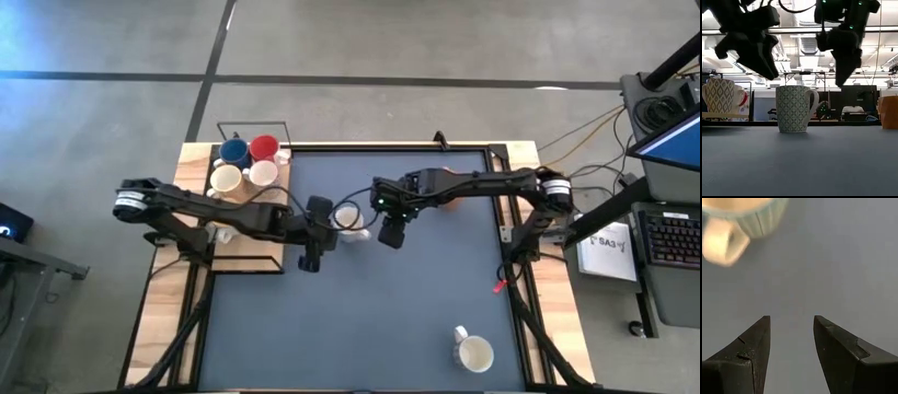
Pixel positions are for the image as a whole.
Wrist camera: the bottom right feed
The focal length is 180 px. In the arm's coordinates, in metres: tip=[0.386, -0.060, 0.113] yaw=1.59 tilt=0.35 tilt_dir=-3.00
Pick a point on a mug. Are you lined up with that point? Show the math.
Mug: at (737, 213)
Where the gripper would land: (793, 310)
Offset right in the picture ≈ -0.040 m
Offset up in the picture ≈ 0.073 m
Picture right, in the arm's axes = (cos(yaw), sin(yaw)) = (cos(1.59), sin(1.59)) = (-0.019, 1.000)
Picture up, in the arm's axes = (-sin(yaw), cos(yaw)) = (-1.000, -0.019)
Move = offset right * picture right + offset up * picture up = -0.040 * (-0.019, 1.000) + 0.073 * (-1.000, -0.019) = (-0.072, -0.041) m
New position = tip + move = (0.386, -0.060) + (-0.072, -0.041) = (0.314, -0.101) m
Length of the move = sqrt((-0.072)^2 + (-0.041)^2) = 0.083 m
Lined up (within 0.02 m)? 0.083 >= 0.02, so no
